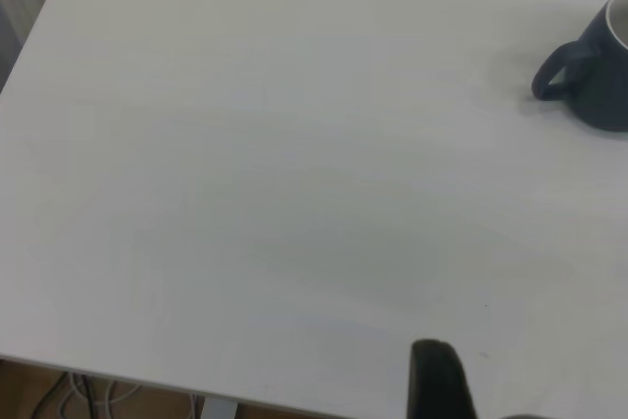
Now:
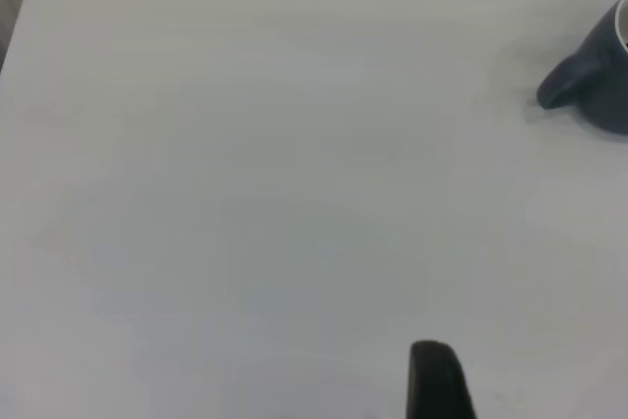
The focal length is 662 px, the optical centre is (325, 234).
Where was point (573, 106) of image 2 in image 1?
[564, 102]
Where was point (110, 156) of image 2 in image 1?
[127, 113]
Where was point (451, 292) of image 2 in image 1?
[445, 257]
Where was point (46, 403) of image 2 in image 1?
[36, 331]
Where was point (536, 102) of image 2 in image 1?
[530, 95]
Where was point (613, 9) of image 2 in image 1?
[603, 8]
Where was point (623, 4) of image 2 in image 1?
[613, 3]
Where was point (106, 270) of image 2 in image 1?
[112, 213]
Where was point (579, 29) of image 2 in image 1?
[572, 42]
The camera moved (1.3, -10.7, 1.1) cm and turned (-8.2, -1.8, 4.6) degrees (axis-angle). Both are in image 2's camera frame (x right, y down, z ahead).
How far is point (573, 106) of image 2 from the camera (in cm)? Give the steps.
Match in image 1: (564, 102)
Lens distortion: small
Corrected for the turn = (564, 102) rotated by (8.2, 1.8, -4.6) degrees = (583, -23)
Disparity in y = -23 - 106 = -129 px
Pixels from centre = -23 - 234 = -257 px
Depth = (focal length · move down - pixels from centre · move ahead) / disparity = (662 · (-10.7) - (-257) · 1.1) / (-129) = (-7083.4 - (-282.7)) / (-129) = -6800.7 / (-129) = 52.7 cm
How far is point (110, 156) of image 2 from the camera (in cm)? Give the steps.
Match in image 1: (127, 113)
Lens distortion: small
Corrected for the turn = (127, 113) rotated by (8.2, 1.8, -4.6) degrees = (130, 30)
Disparity in y = 30 - 156 = -126 px
Pixels from centre = 30 - 234 = -204 px
Depth = (focal length · move down - pixels from centre · move ahead) / disparity = (662 · (-10.7) - (-204) · 1.1) / (-126) = (-7083.4 - (-224.4)) / (-126) = -6859 / (-126) = 54.4 cm
